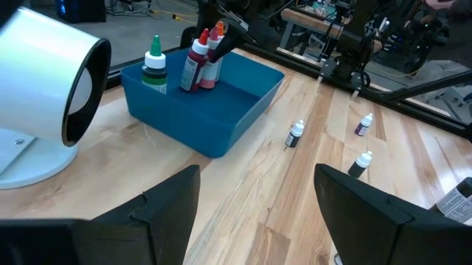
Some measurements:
in the cam frame, jaws up or down toward the red bottle at (195, 61)

up

Give me the side offset to the red bottle at (195, 61), measured from the fingertips. Measure in mm. Use signs: + is right.

-86

remaining end effector advance to the white cap at (364, 158), in mm?

233

Quick one: fingertip distance to the blue tray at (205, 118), in mm?

199

From the wrist camera, does the white cap at (364, 158) show up left or right of the gripper?

right

Project the fingertip-to-red bottle at (195, 61) vector onto the approach axis: how long is it, in mm?

349

